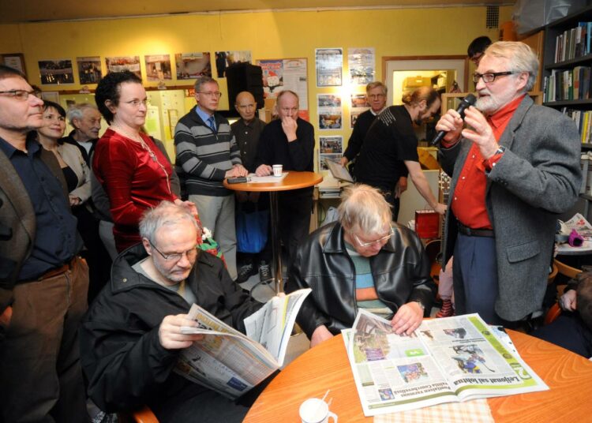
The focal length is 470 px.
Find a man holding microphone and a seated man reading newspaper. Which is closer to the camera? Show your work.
Man holding microphone: pixel (507, 189), depth ≈ 158.7 cm
Seated man reading newspaper: pixel (361, 270), depth ≈ 176.4 cm
Depths: 158.7 < 176.4
Closer to the camera: man holding microphone
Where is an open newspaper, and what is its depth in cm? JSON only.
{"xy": [432, 364], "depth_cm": 130.7}
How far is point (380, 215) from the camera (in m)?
1.644
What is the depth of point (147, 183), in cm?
211.6
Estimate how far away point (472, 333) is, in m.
1.426
